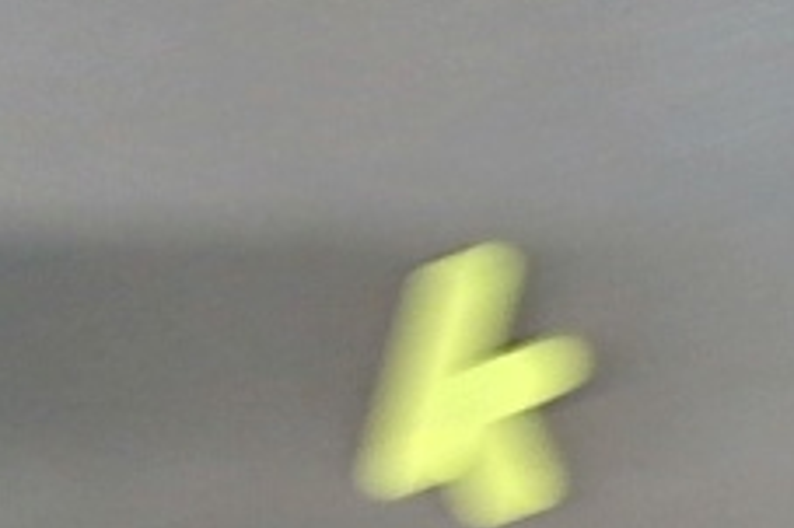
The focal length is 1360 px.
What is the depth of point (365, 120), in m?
0.186
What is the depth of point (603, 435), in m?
0.187
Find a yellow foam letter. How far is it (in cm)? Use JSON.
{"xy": [473, 382], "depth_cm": 17.7}
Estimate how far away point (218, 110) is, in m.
0.186
